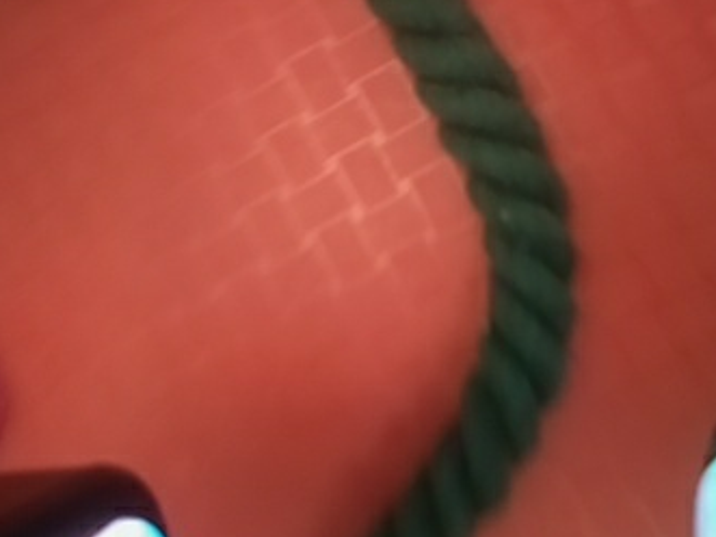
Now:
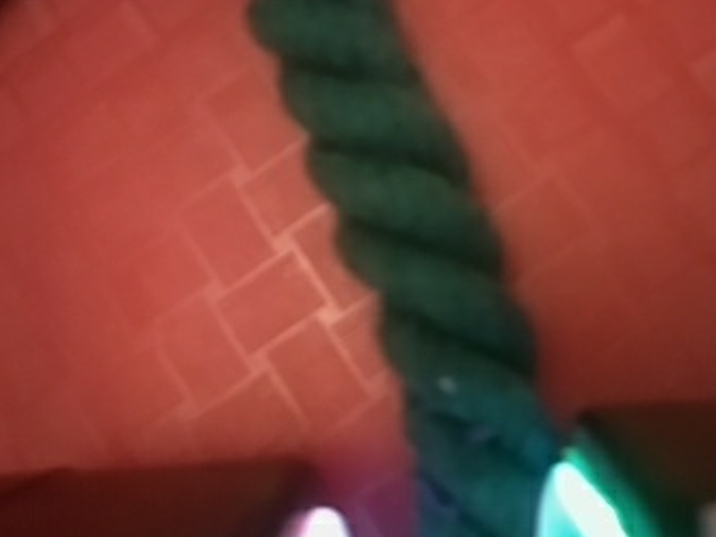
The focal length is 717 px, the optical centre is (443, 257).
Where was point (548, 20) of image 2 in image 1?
out of view
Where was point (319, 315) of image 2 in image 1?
[303, 117]
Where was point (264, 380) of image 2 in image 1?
[267, 154]
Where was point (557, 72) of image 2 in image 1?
out of view
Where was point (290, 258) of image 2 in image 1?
[289, 80]
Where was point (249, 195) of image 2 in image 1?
[266, 38]
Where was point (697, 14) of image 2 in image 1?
out of view
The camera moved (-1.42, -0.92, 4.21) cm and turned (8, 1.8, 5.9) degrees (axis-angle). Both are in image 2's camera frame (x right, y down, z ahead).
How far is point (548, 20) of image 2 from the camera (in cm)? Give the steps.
Same point in image 1: out of view, so can't triangulate
Estimated depth ≈ 6.9 cm
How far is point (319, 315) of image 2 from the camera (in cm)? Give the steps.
Same point in image 1: (303, 117)
Lens distortion: small
With the camera's turn undone = (303, 117) rotated by (-8, -1.8, -5.9) degrees = (273, 234)
Parallax in y = 234 − 315 = -81 px
Pixels from centre = 234 − 257 = -23 px
Depth = (focal length × move down − pixels from centre × move ahead) ÷ parallax = (717 × (-0.92) − (-23) × 4.21) ÷ (-81) = (-659.64 − (-96.83)) ÷ (-81) = -562.81 ÷ (-81) = 6.9 cm
